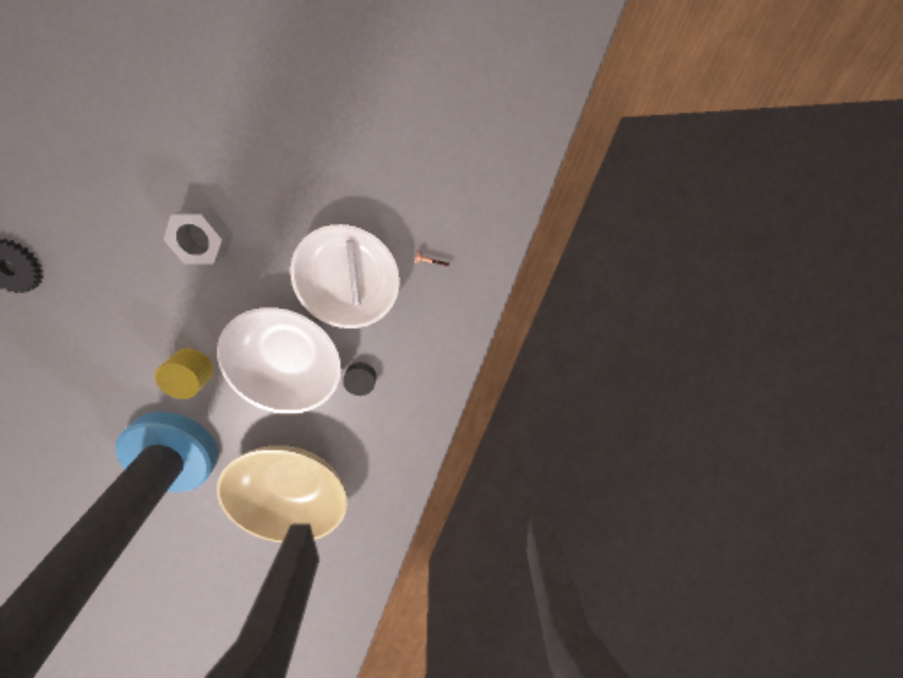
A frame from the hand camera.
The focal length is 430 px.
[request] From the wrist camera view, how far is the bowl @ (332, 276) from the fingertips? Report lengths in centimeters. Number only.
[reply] 28.4
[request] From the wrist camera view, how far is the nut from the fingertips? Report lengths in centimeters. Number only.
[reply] 32.9
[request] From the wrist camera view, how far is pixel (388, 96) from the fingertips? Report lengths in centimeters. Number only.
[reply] 30.0
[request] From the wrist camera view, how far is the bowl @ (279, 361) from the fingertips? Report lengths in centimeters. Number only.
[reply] 32.2
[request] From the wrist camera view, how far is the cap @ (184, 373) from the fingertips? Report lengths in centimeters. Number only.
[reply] 34.4
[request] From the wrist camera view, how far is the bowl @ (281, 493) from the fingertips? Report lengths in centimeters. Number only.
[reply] 41.5
